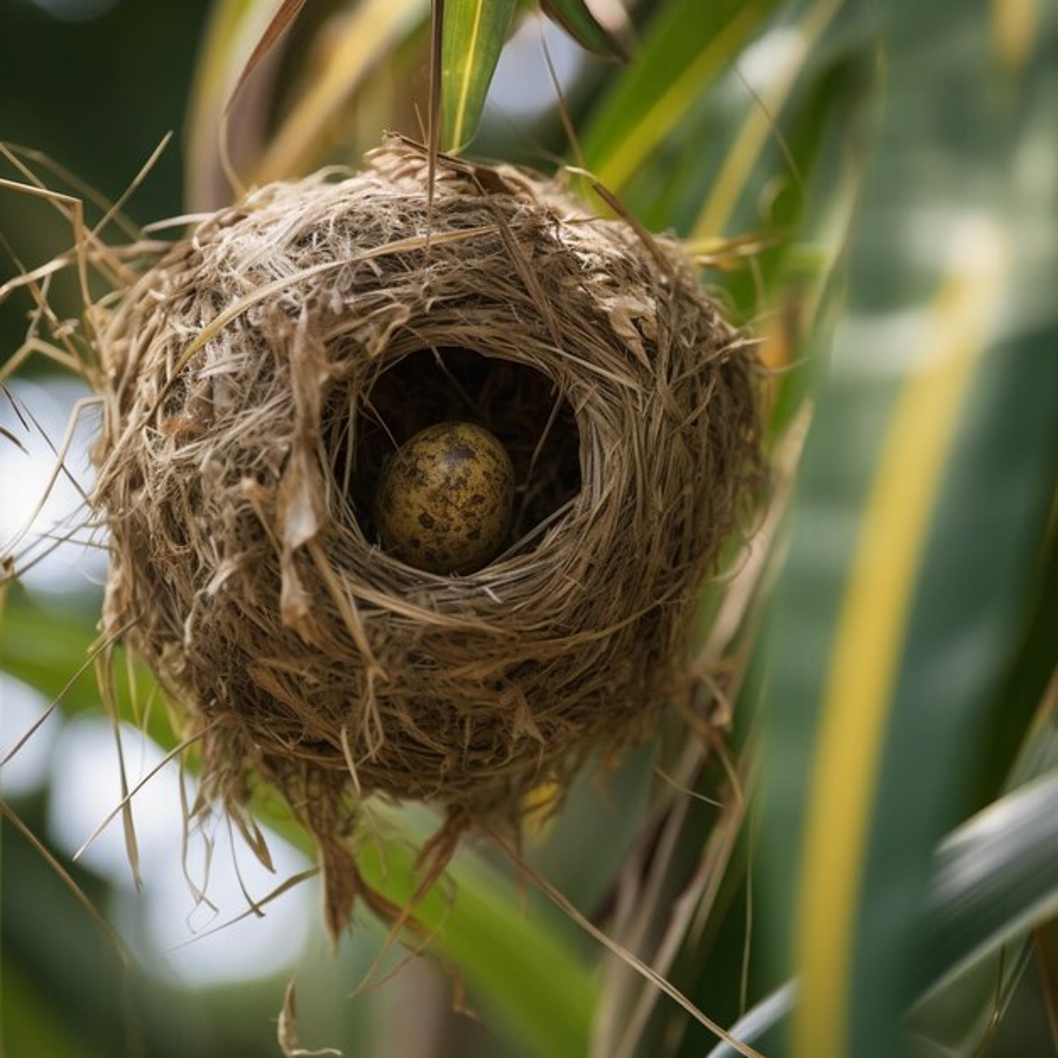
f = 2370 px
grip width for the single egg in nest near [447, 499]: 18 mm
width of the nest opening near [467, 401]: 35 mm
